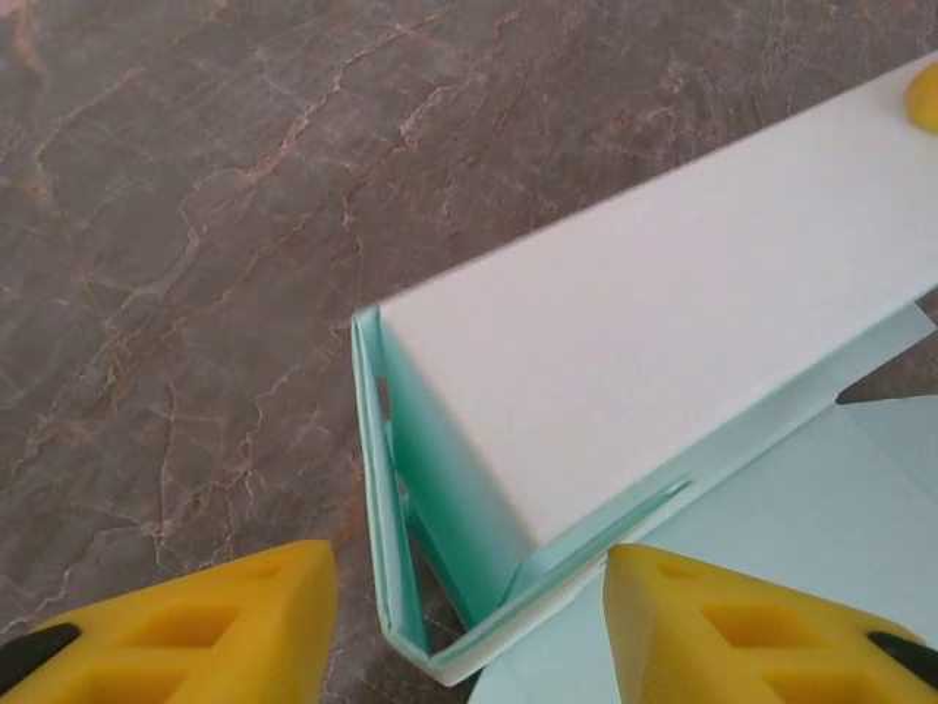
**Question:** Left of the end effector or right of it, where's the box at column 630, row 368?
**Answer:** right

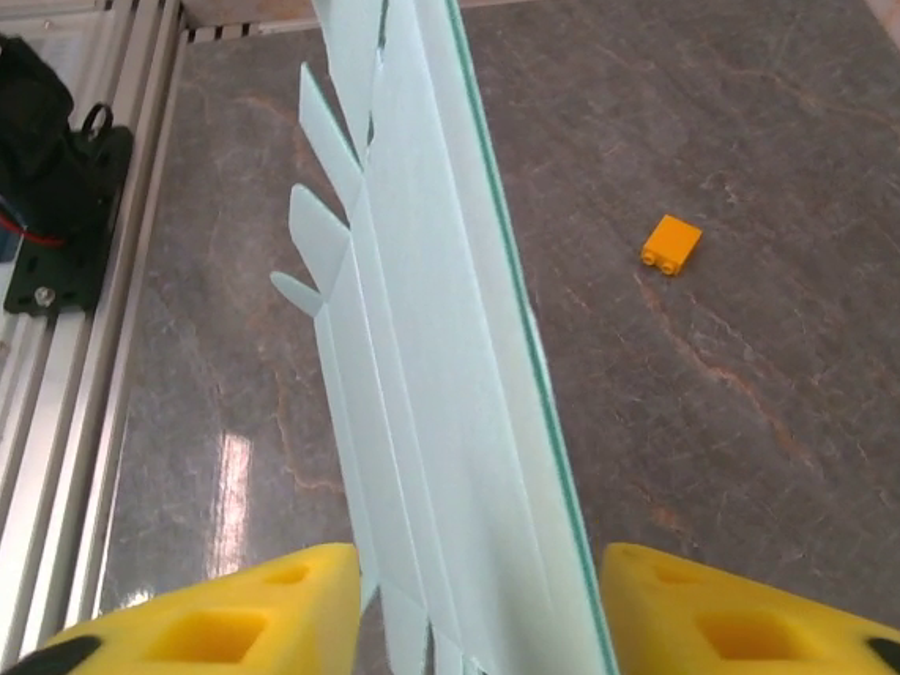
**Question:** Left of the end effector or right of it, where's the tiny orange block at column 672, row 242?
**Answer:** right

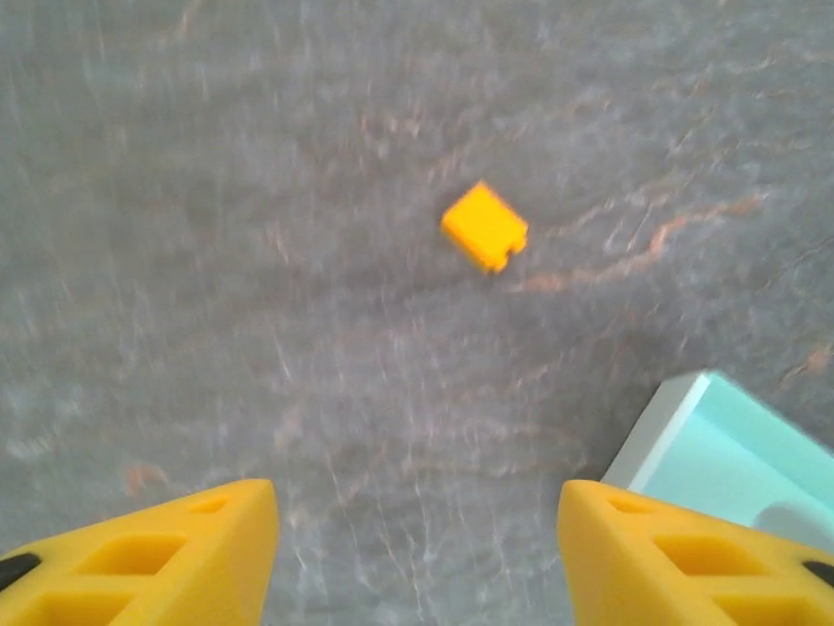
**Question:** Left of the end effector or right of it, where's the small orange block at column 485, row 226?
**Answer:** right

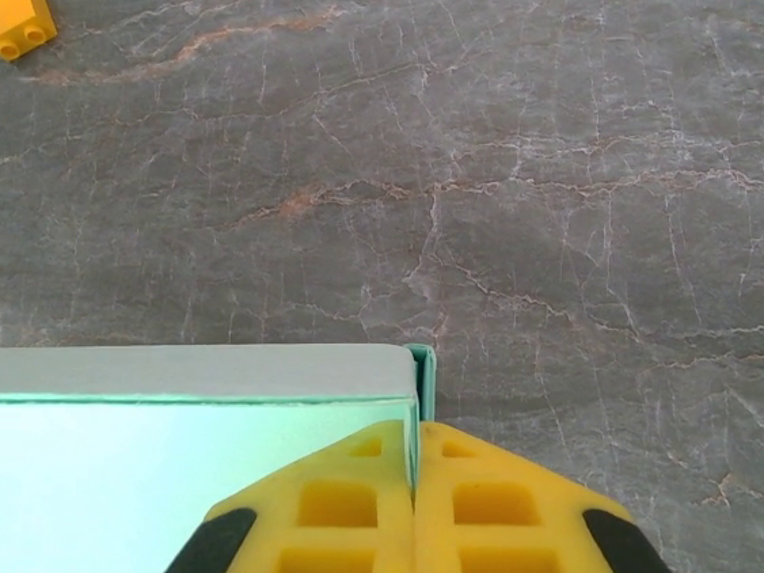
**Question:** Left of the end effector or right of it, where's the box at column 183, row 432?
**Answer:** left

